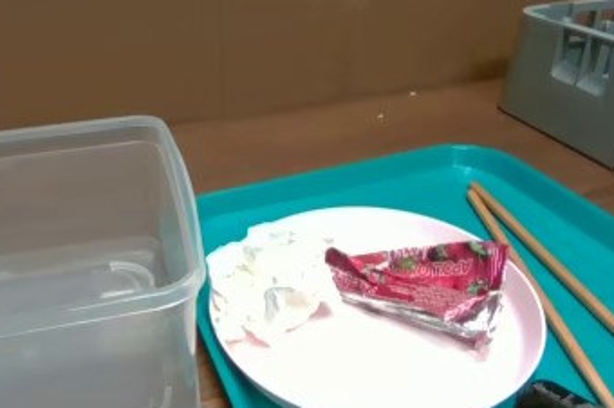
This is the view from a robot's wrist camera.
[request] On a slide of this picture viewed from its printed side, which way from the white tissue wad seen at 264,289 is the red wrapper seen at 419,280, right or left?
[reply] Right.
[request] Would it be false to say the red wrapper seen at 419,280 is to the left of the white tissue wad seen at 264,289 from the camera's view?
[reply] Yes.
